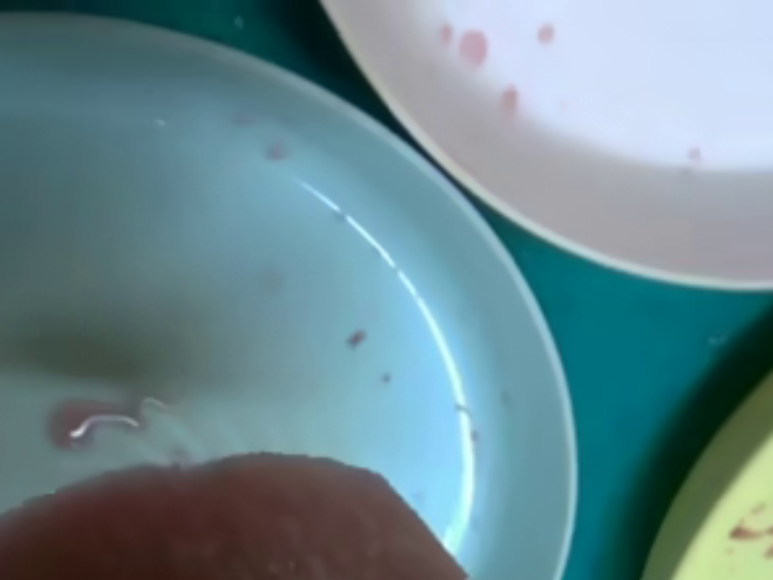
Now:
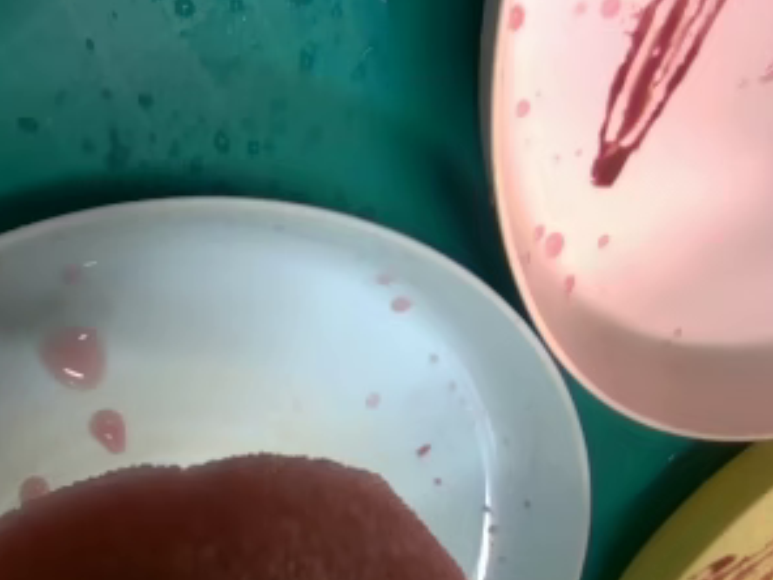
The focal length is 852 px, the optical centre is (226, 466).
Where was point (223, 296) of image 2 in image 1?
[48, 163]
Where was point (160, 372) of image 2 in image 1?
[2, 262]
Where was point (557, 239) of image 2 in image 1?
[476, 38]
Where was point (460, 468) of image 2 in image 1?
[413, 359]
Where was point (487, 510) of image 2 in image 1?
[461, 410]
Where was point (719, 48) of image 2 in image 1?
out of view
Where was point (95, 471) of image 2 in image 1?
out of view
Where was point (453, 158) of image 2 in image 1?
out of view
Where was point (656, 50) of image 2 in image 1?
out of view
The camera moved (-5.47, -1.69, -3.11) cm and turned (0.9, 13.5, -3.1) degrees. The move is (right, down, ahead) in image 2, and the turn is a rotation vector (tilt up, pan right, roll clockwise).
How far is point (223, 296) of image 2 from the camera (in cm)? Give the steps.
In image 1: (48, 163)
Lens distortion: small
Without the rotation = (48, 163) rotated by (-0.9, -13.5, 3.1) degrees = (-157, 139)
Disparity in x = -157 - 223 = -380 px
Pixels from centre = -157 - 226 = -383 px
Depth = (focal length × move right - pixels from centre × move ahead) / disparity = (852 × (-5.47) - (-383) × (-3.11)) / (-380) = (-4660.44 - 1191.13) / (-380) = -5851.57 / (-380) = 15.4 cm
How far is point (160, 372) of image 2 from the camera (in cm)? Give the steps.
In image 1: (2, 262)
Lens distortion: small
Without the rotation = (2, 262) rotated by (-0.9, -13.5, 3.1) degrees = (-217, 239)
Disparity in x = -217 - 160 = -377 px
Pixels from centre = -217 - 226 = -443 px
Depth = (focal length × move right - pixels from centre × move ahead) / disparity = (852 × (-5.47) - (-443) × (-3.11)) / (-377) = (-4660.44 - 1377.73) / (-377) = -6038.17 / (-377) = 16.0 cm
